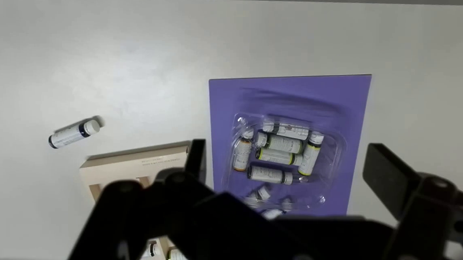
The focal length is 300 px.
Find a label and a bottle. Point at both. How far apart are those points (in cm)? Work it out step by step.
Label: at (243, 148), depth: about 48.7 cm
Bottle: at (79, 132), depth: about 46.7 cm
Difference in the image plane: about 26.0 cm
Depth difference = 48.7 - 46.7 = 2.0 cm
Straight-line distance = sqrt(difference in the image plane^2 + depth difference^2) = sqrt(26.0^2 + 2.0^2) = 26.1 cm
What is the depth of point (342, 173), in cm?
55.0
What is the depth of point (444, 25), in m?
0.451
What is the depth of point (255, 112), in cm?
48.9
